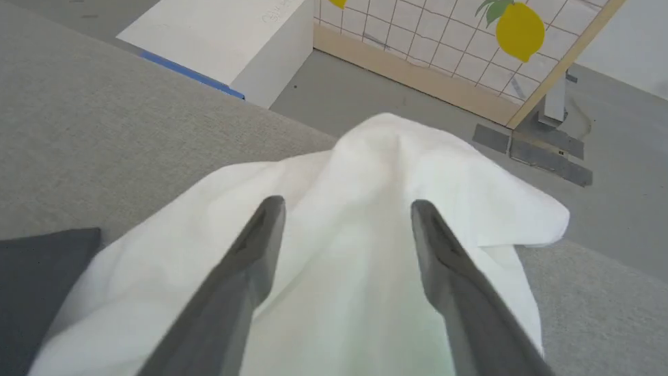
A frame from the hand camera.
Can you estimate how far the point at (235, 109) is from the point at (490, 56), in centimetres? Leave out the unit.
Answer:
53.6
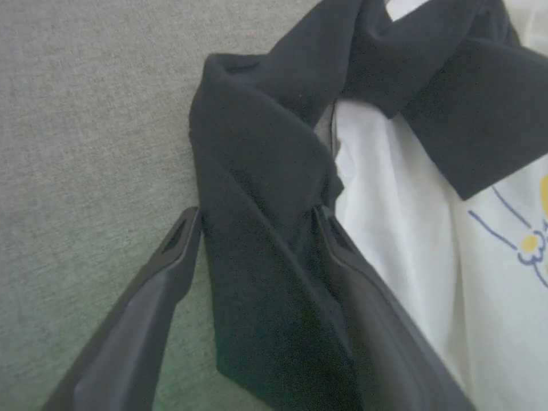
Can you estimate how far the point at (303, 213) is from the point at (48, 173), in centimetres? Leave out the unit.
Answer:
10.6
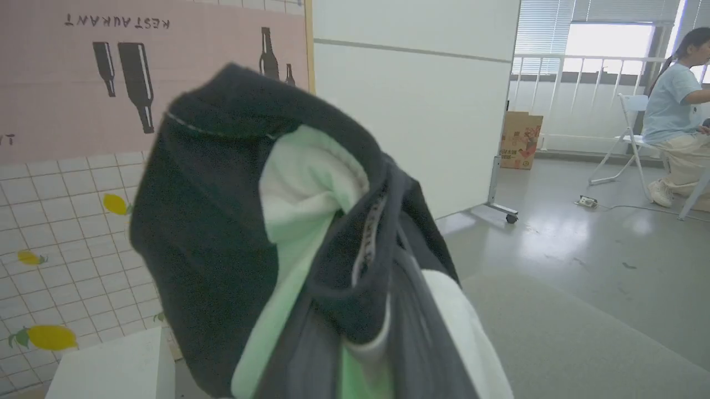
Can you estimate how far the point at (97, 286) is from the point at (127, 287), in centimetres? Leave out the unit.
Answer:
5.9
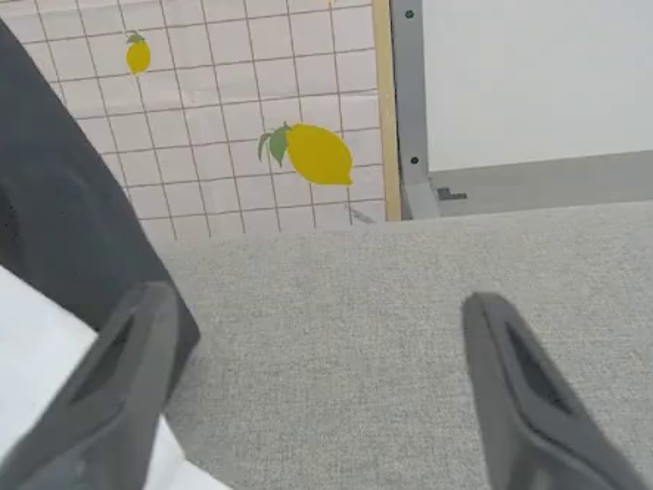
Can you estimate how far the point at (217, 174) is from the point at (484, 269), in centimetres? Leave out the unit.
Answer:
62.8
